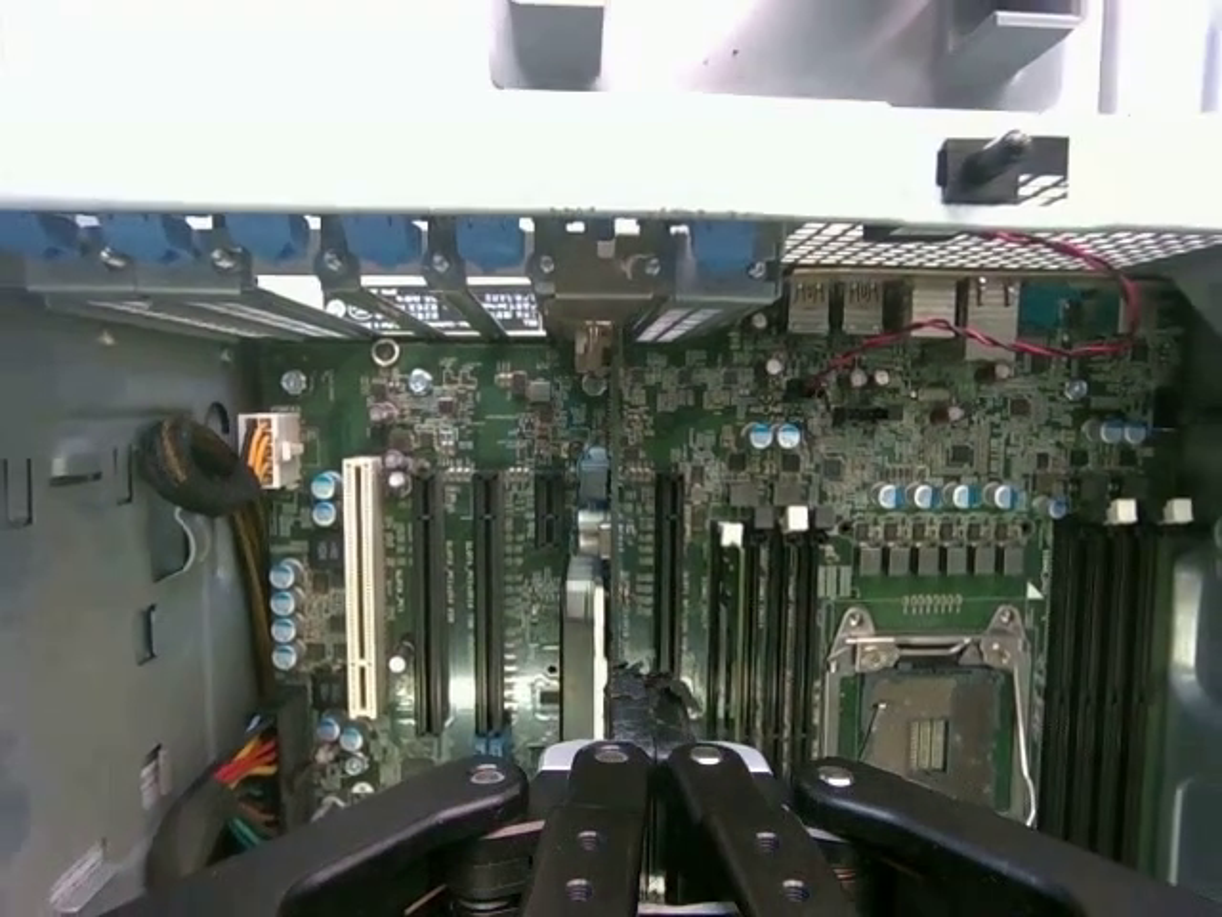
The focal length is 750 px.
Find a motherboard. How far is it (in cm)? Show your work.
Location: (795, 539)
Edge pixels: (271, 537), (1052, 549)
Size in pixels = sqrt((1052 - 271)^2 + (549 - 537)^2) = 781 px
Real size ≈ 27.5 cm
Distance = focal length * real size / size in pixels = 750 * 27.5 / 781 = 26.4 cm
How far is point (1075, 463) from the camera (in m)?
0.267
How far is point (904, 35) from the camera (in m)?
0.267
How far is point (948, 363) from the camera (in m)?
0.261
